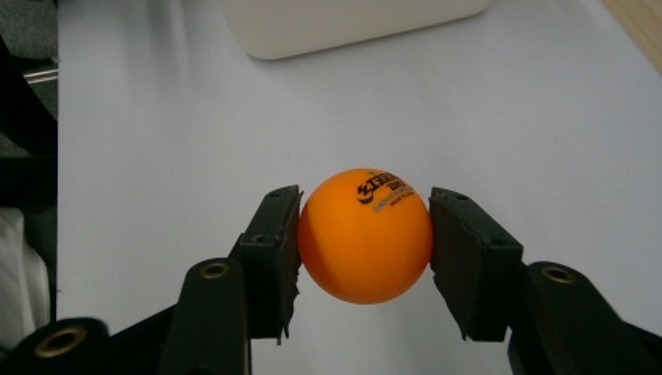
Q1. What distance is the orange ball at (364, 221) from the camera at?
A1. about 74mm

Q2. Looking at the picture, what's the actual width of the orange ball at (364, 221)?
A2. about 32mm

